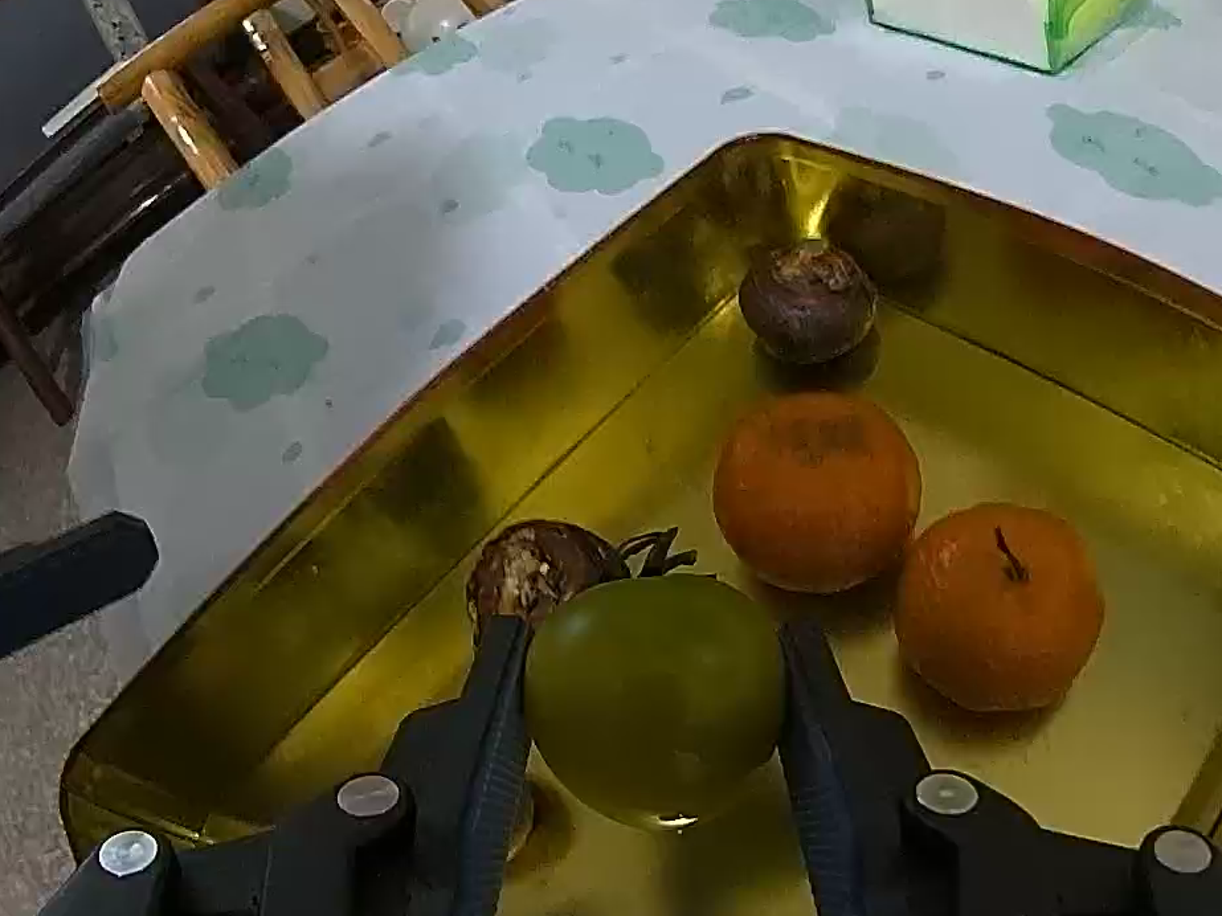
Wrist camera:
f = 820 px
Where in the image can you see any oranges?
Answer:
(998,608)
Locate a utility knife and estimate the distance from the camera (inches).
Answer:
No utility knife visible.
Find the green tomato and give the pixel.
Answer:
(653,692)
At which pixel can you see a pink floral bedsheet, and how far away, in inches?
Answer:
Not visible.
